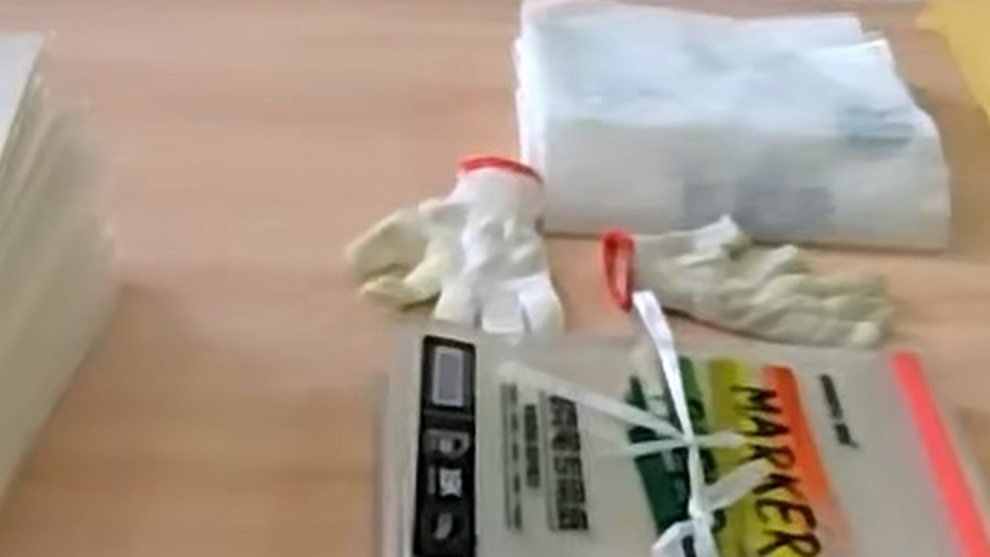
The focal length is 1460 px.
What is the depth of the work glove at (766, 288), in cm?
98.8
